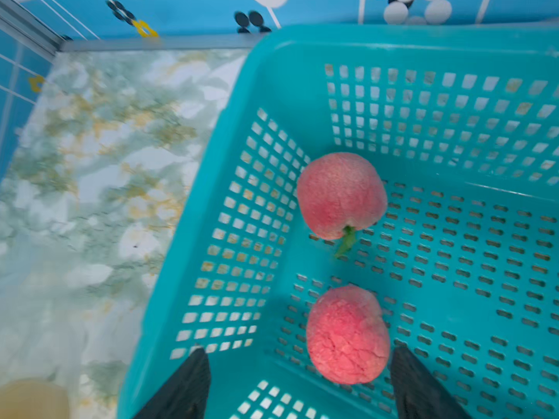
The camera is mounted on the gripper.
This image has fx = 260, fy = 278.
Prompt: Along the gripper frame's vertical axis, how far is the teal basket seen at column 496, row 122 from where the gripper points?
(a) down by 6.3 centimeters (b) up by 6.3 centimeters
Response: b

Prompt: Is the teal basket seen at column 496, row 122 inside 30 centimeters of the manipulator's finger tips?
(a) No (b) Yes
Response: b

